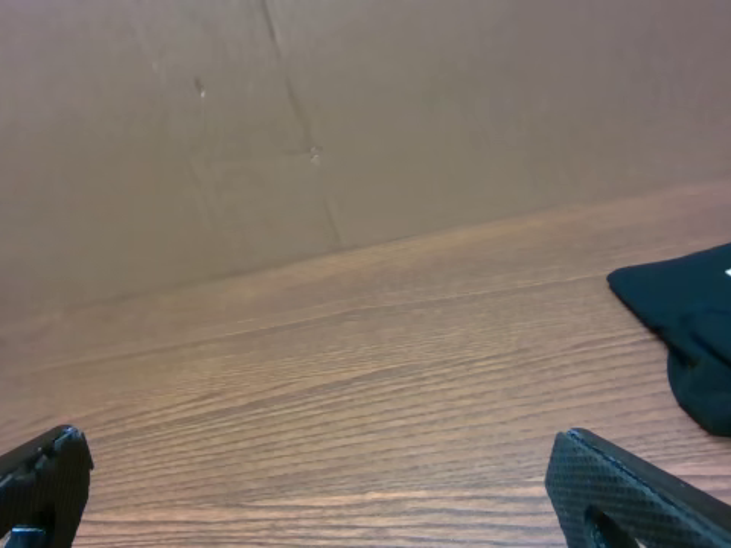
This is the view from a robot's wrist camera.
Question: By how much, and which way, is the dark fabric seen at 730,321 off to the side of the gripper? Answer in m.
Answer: Should be 0.270 meters to the right.

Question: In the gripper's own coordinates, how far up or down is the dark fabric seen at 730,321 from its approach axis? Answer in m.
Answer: The gripper should go 0.092 meters down.

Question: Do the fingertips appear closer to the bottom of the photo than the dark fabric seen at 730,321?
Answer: Yes.

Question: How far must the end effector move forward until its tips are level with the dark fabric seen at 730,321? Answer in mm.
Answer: 210 millimeters or so.

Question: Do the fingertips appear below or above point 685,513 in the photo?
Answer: The fingertips appear above point 685,513 in the photo.

